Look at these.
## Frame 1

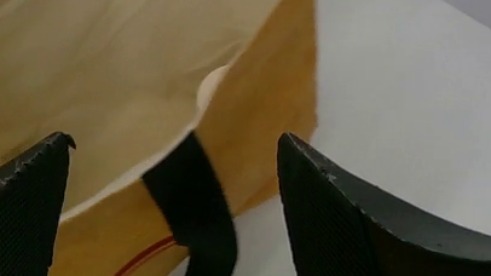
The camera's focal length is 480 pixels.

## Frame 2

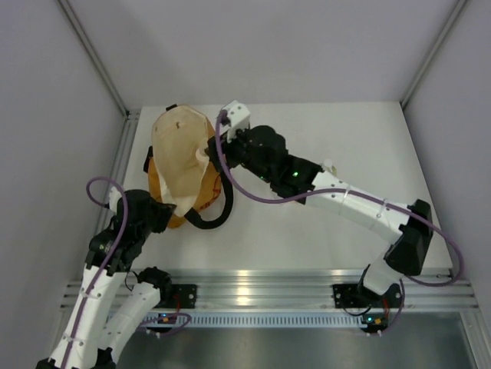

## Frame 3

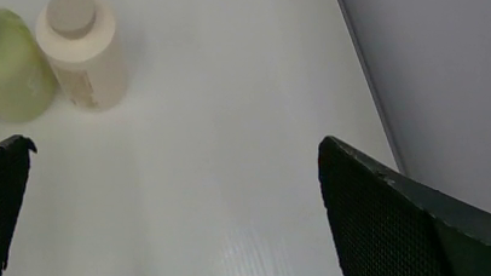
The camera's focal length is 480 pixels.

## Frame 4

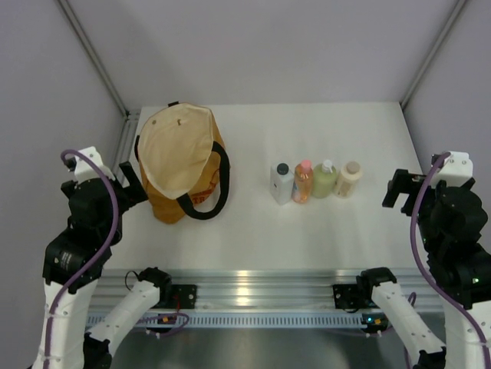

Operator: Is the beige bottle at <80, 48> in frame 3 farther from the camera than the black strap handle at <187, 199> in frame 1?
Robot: Yes.
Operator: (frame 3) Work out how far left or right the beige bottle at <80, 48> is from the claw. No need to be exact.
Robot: 8 centimeters left.
